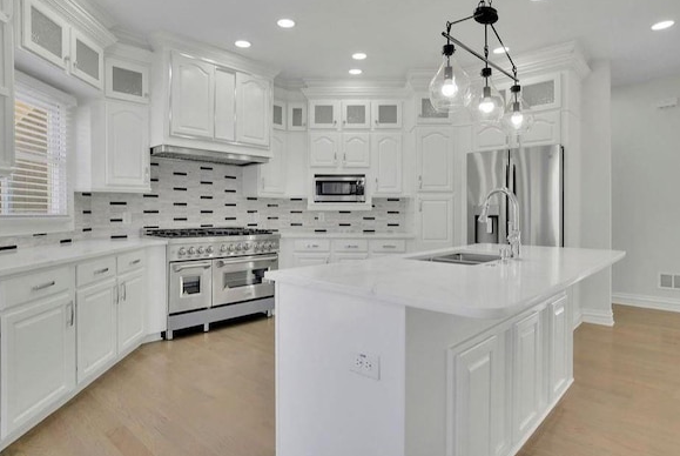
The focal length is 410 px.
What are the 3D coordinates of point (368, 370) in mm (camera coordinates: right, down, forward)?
(97, 496, 1428)

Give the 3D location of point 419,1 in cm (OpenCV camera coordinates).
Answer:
(60, -169, 308)

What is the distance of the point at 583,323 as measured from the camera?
434 cm

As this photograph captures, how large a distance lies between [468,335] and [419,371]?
0.29 meters

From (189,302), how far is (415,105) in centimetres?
326

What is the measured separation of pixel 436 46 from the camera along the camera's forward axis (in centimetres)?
393

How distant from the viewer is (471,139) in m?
4.59

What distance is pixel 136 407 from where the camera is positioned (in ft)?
7.76

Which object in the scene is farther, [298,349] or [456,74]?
[456,74]

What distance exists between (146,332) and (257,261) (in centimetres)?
125

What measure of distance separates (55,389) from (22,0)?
2296 mm

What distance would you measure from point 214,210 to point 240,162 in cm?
62

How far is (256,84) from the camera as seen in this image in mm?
4326

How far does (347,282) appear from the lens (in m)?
1.52

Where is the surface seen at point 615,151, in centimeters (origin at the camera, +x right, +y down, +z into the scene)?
(348, -97, 527)

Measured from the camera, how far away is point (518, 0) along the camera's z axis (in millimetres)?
3077

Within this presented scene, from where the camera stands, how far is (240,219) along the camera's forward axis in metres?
4.86

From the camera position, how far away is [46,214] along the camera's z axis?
3069 mm

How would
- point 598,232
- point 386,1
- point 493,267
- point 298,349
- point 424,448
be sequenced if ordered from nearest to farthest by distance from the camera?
point 424,448
point 298,349
point 493,267
point 386,1
point 598,232

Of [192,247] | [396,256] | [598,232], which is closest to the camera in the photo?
[396,256]

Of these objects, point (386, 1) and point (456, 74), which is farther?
point (386, 1)

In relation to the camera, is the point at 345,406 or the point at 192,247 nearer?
the point at 345,406

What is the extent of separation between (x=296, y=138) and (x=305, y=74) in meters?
0.74
